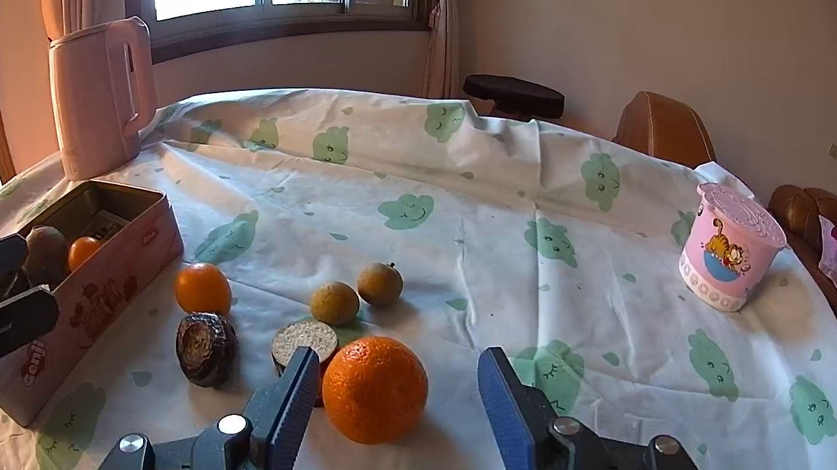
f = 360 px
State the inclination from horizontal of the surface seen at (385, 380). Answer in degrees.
30 degrees
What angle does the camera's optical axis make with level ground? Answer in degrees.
34 degrees
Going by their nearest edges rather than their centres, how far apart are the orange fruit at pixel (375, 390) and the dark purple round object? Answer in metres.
0.051 m
